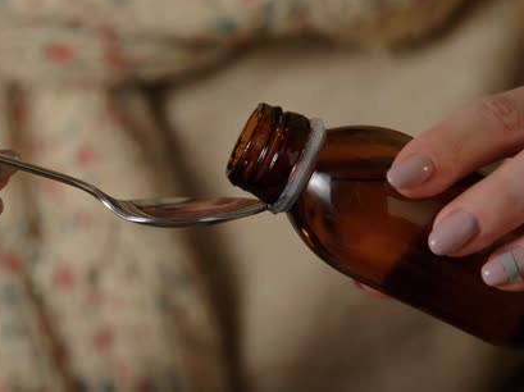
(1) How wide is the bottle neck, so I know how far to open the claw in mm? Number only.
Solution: 27
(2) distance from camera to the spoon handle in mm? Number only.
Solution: 339
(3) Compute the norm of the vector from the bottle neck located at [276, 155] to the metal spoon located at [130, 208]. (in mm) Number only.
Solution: 49
